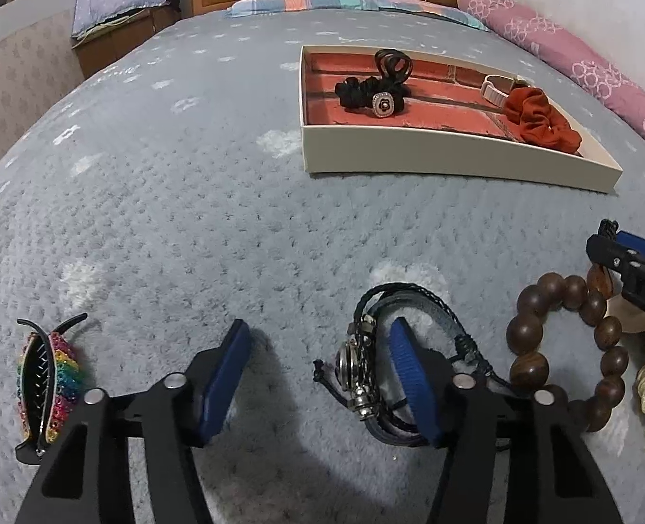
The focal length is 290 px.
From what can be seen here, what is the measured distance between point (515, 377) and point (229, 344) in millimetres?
118

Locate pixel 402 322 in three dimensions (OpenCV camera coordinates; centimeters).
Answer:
(3.1, 2.4, 11.0)

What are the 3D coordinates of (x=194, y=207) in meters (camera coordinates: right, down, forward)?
(-0.078, -0.033, 0.166)

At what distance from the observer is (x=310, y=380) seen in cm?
11.1

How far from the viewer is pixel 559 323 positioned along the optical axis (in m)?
0.120

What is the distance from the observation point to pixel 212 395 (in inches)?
2.82

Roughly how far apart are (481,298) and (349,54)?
0.331 meters

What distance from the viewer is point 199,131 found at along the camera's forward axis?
0.736 ft

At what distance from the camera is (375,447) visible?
0.094 meters

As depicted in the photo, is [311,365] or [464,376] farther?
[311,365]

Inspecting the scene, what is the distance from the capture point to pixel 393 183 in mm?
180

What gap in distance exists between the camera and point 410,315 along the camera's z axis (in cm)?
12.8

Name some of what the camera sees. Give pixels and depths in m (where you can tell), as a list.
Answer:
- metal charm [361, 368]: 0.103 m
- cream tray [412, 151]: 0.170 m
- black scrunchie [361, 90]: 0.229 m
- wooden bead bracelet [569, 338]
- red scrunchie [541, 120]: 0.209 m
- pale strap [493, 88]: 0.262 m

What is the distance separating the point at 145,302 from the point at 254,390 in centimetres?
7.2

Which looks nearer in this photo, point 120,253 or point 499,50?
point 120,253

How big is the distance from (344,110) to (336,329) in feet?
0.661

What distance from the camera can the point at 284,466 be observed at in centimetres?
9.0

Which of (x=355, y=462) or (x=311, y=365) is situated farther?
(x=311, y=365)
